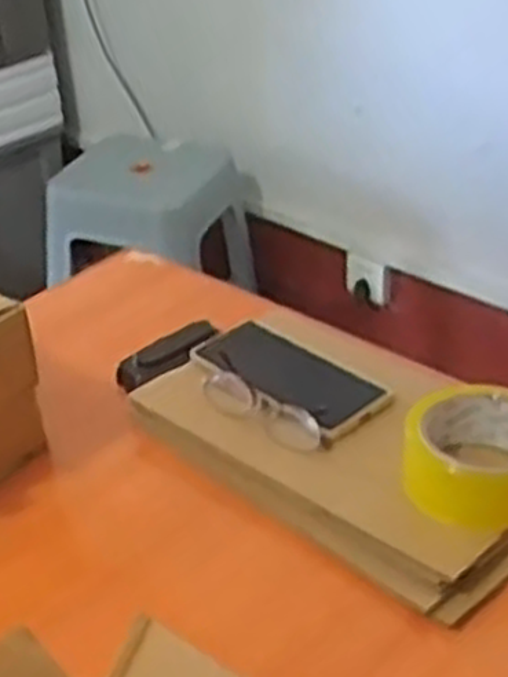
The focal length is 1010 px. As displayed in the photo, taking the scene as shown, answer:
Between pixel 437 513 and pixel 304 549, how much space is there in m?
0.104

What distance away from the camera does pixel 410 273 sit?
208.7 centimetres

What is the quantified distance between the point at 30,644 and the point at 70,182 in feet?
5.138

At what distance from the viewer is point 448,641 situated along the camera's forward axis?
2.188 feet

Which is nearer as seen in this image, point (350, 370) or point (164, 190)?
point (350, 370)

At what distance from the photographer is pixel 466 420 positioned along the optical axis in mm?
771

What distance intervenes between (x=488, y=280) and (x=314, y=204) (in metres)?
0.417

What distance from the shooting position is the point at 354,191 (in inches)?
82.45

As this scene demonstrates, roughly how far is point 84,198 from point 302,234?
0.468m

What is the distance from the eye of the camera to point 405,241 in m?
2.069

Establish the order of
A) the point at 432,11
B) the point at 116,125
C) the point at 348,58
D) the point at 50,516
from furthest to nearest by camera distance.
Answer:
the point at 116,125 > the point at 348,58 > the point at 432,11 > the point at 50,516

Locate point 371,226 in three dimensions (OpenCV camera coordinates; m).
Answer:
(0.236, -0.223, 2.108)

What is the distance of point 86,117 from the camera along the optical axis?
2.460 metres

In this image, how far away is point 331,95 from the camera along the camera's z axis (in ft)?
6.633

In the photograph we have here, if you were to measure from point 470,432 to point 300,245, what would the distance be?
1412mm

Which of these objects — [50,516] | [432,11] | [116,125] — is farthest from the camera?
[116,125]

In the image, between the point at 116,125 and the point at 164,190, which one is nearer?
the point at 164,190

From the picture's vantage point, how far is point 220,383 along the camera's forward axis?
843 mm

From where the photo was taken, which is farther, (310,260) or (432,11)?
(310,260)

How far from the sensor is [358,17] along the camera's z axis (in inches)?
75.07

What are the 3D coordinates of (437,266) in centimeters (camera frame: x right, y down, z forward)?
(35.8, -13.7, 203.2)

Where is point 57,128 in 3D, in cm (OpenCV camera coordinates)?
(-46.4, -48.7, 244.1)

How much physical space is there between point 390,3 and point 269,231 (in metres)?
0.577
